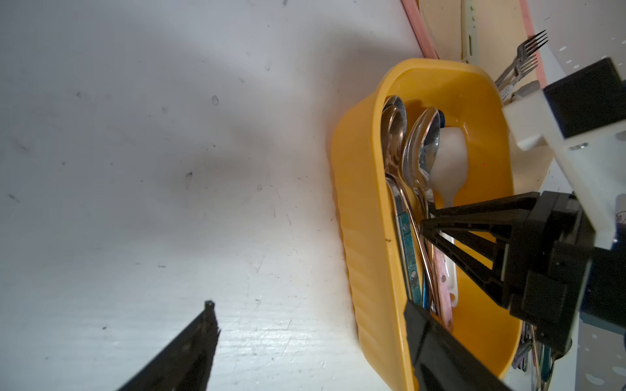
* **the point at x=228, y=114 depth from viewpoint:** 15 cm
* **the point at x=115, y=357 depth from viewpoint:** 12 cm
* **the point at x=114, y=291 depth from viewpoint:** 12 cm
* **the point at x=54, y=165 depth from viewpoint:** 11 cm
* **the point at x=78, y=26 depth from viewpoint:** 11 cm
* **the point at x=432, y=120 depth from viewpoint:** 19 cm
